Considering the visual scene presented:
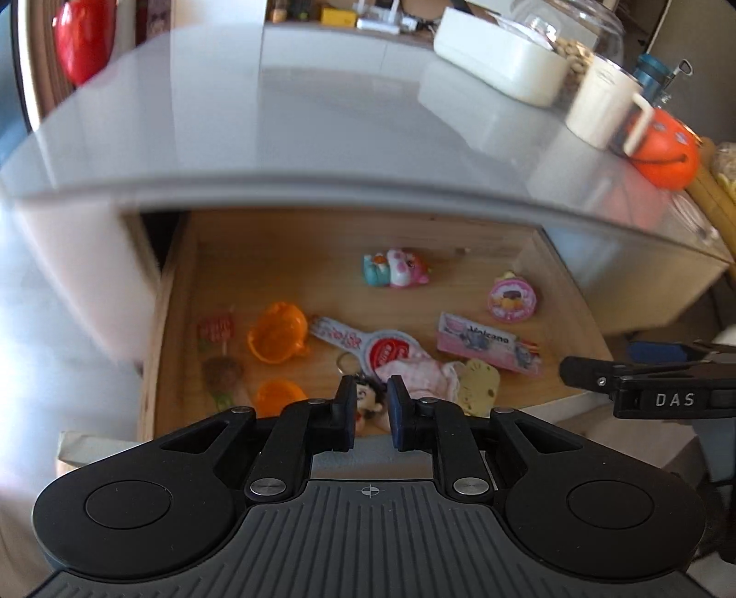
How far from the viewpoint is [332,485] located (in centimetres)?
6.1

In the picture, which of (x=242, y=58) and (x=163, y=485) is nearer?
(x=163, y=485)

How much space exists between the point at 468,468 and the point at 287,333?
0.796ft

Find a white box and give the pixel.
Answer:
(502, 60)

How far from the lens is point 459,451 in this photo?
2.87 inches

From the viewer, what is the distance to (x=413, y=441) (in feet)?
0.319

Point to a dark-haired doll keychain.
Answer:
(368, 398)

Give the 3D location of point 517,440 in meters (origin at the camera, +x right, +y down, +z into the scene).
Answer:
(0.037, 0.033, 0.074)

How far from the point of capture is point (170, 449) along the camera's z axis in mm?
70

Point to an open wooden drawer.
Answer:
(571, 295)

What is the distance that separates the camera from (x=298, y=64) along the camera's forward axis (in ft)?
0.916

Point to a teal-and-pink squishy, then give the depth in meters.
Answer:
(398, 269), 0.337 meters

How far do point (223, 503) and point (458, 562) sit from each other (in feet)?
0.140

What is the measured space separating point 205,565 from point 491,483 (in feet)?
0.181

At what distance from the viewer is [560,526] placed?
4.4 cm

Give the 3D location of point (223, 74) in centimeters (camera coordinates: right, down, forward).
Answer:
(-13.0, -21.0, 23.7)

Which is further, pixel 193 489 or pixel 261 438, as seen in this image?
pixel 261 438

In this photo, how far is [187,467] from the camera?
0.061 m

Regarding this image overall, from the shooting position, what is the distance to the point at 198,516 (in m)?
0.048

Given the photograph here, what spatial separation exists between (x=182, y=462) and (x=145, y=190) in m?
0.162

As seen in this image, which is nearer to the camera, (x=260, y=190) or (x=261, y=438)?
(x=261, y=438)
